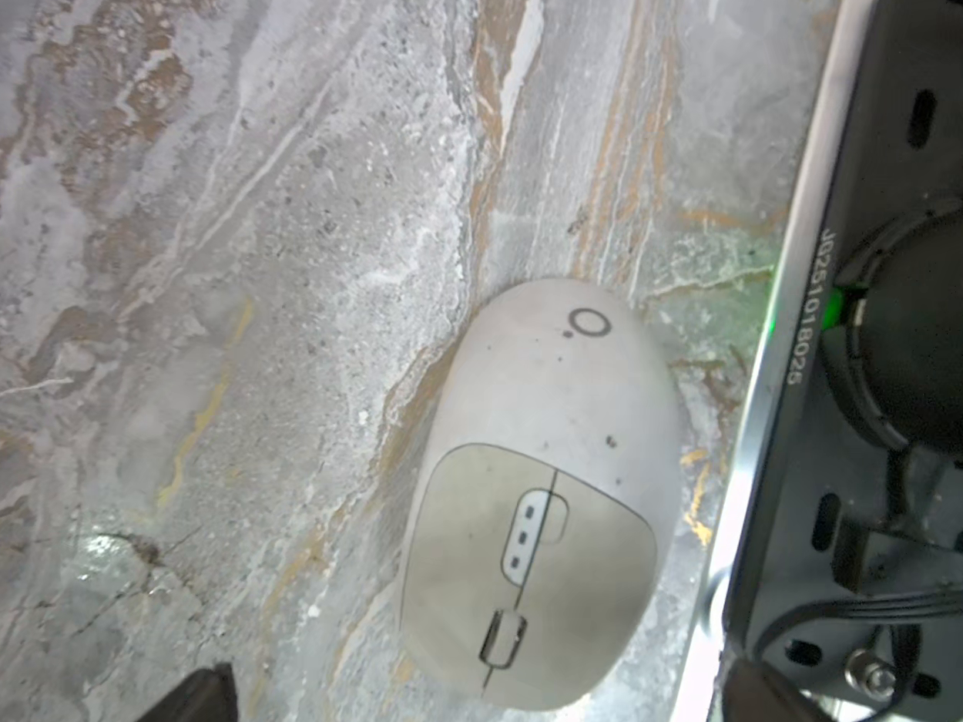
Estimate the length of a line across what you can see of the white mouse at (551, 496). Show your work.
Physical size ~ 6.0 cm
Opposite edges: (422, 464), (673, 527)
Size in pixels = sqrt((673 - 422)**2 + (527 - 464)**2) = 259 px
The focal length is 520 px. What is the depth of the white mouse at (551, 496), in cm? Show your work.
Distance from the camera = focal length * physical size / size in pixels = 520 * 6.0 / 259 = 12.0 cm
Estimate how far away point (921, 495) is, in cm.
13.5
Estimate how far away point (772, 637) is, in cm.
13.4
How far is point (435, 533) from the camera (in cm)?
11.9
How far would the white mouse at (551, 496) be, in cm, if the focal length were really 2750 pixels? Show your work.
Distance from the camera = focal length * physical size / size in pixels = 2750 * 6.0 / 259 = 63.7 cm
